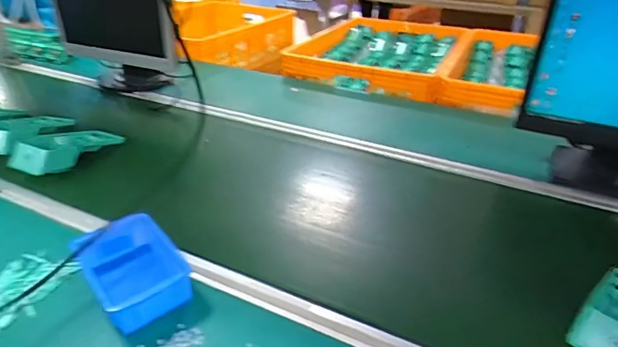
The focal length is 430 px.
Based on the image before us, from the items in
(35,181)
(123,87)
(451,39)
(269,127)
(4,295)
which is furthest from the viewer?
(451,39)

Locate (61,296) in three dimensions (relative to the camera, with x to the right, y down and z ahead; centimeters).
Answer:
(-30.2, 15.0, 52.4)

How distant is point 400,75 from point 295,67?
30.8cm

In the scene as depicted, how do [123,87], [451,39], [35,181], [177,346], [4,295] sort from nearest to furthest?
[177,346], [4,295], [35,181], [123,87], [451,39]

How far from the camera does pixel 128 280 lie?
493 mm

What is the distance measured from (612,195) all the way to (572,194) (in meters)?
0.081

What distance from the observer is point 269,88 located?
1346 millimetres

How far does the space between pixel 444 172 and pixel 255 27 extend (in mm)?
1076

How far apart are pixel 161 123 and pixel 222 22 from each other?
1.112 m

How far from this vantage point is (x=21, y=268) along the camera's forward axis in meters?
0.562

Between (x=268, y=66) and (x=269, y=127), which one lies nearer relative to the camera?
(x=269, y=127)

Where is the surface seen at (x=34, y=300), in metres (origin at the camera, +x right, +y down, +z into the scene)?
(-0.332, 0.154, 0.519)

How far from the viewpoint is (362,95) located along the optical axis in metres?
1.214

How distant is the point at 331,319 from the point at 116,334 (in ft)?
0.800

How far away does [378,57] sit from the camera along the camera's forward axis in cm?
152.0

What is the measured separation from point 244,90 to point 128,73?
0.349m

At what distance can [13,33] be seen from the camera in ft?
4.559

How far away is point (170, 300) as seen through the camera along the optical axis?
502 millimetres

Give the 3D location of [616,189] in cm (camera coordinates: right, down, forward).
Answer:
(56.8, 3.0, 79.4)

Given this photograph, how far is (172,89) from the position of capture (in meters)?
1.181

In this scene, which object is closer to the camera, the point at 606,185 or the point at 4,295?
the point at 4,295

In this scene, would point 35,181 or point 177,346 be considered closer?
point 177,346

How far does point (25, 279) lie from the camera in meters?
0.548
